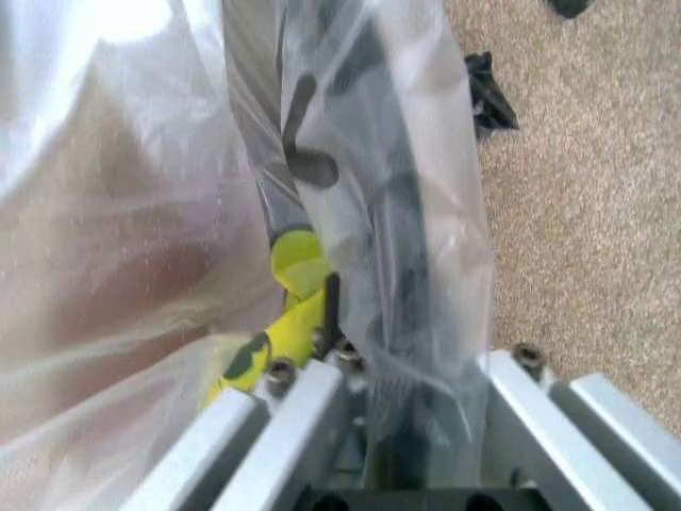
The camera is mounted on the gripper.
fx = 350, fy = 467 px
The camera's distance to the spot at pixel (481, 48) comes out to 31.8 cm.
The camera depth at the spot at pixel (627, 358) is 27.7 cm.
The distance from the spot at pixel (635, 33) to the spot at pixel (647, 307) is 17.5 cm.
